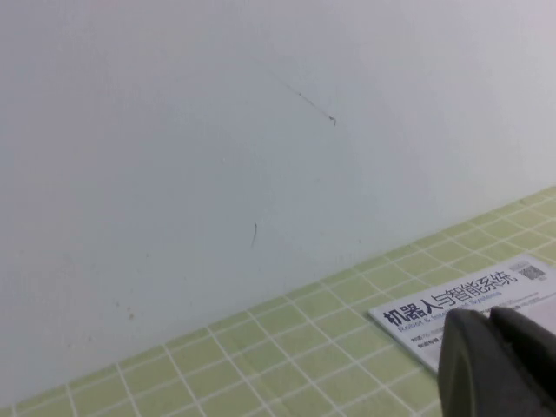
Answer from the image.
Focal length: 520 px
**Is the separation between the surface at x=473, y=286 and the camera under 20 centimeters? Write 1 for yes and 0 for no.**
0

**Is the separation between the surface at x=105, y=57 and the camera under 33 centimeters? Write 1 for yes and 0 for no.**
0

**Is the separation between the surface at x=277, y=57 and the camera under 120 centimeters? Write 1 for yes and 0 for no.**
1

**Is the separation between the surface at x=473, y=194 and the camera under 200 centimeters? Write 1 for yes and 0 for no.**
1

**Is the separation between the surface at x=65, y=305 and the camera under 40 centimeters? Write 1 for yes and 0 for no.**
0

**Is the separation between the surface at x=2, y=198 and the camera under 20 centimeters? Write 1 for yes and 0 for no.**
0

